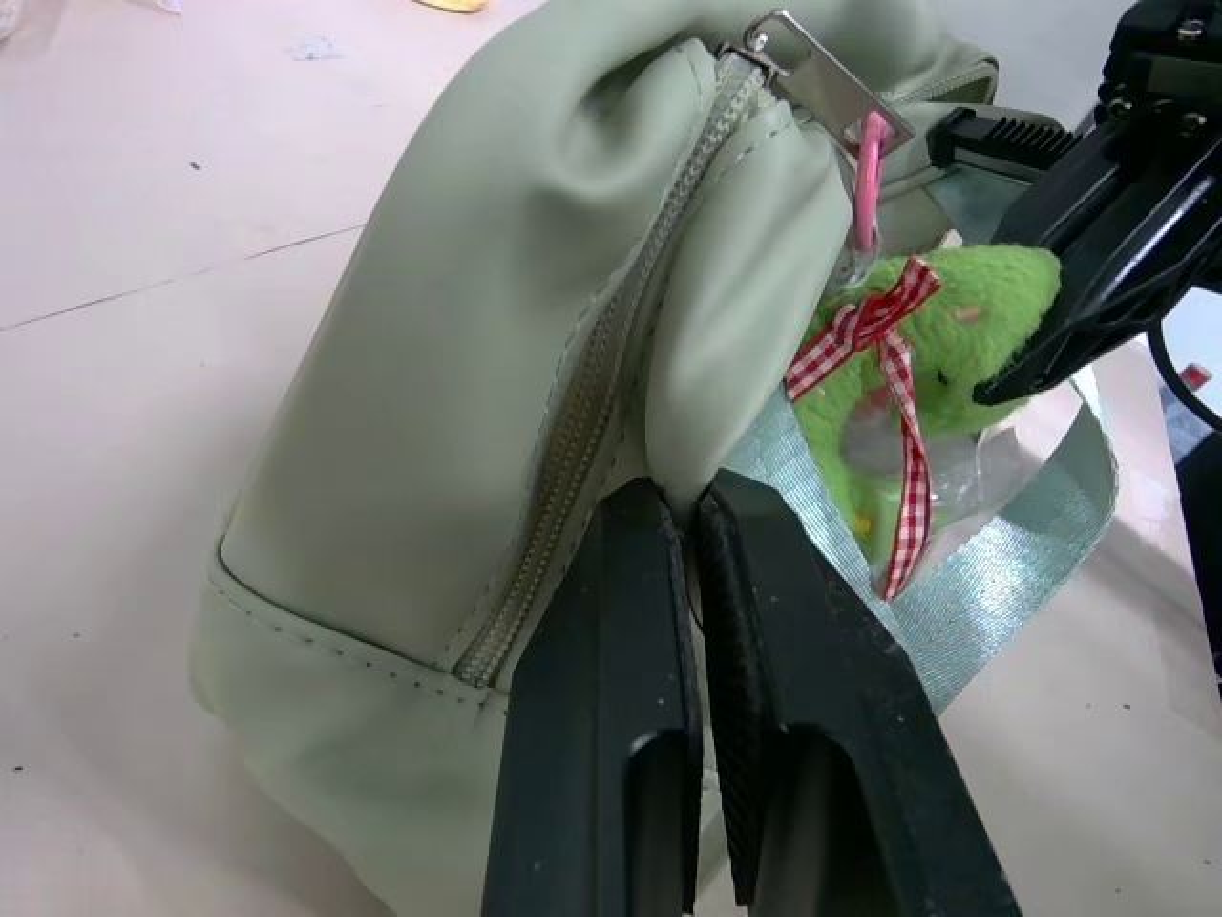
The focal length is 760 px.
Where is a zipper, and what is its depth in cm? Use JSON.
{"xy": [587, 419], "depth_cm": 9.6}
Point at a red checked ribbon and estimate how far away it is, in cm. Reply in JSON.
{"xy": [867, 323], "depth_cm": 13.3}
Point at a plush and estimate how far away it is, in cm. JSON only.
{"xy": [990, 304], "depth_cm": 12.8}
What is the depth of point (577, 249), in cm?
8.9
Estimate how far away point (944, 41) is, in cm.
17.6
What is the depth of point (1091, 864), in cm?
21.3
